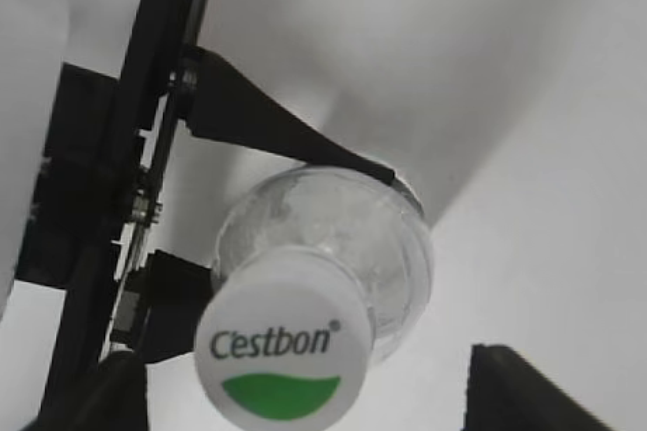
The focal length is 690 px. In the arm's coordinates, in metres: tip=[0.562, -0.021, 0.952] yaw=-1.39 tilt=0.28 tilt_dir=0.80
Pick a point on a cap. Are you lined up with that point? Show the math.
Cap: at (285, 336)
Spot straight below the gripper: (309, 395)
Gap right in the image ≈ -0.004 m
Gap up in the image ≈ 0.011 m
Image right, in the arm's axes = (cos(yaw), sin(yaw)) = (cos(-1.39), sin(-1.39)) = (0.180, -0.984)
Image up, in the arm's axes = (-sin(yaw), cos(yaw)) = (0.984, 0.180)
Move = gap right · image right + gap up · image up = -0.004 · (0.180, -0.984) + 0.011 · (0.984, 0.180) = (0.010, 0.006) m
New position = tip + move = (0.562, -0.021) + (0.010, 0.006) = (0.572, -0.015) m
Length of the move = √(0.010² + 0.006²) = 0.012 m
Lined up (within 0.02 m)? 0.012 < 0.02, so yes
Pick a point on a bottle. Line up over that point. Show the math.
Bottle: at (322, 267)
Spot straight below the gripper: (309, 395)
Gap right in the image ≈ 0.001 m
Gap up in the image ≈ 0.021 m
Image right, in the arm's axes = (cos(yaw), sin(yaw)) = (cos(-1.39), sin(-1.39)) = (0.180, -0.984)
Image up, in the arm's axes = (-sin(yaw), cos(yaw)) = (0.984, 0.180)
Move = gap right · image right + gap up · image up = 0.001 · (0.180, -0.984) + 0.021 · (0.984, 0.180) = (0.021, 0.003) m
New position = tip + move = (0.562, -0.021) + (0.021, 0.003) = (0.583, -0.018) m
Length of the move = √(0.021² + 0.003²) = 0.021 m
Lined up to begin with (within 0.02 m)? 0.021 ≥ 0.02, so no
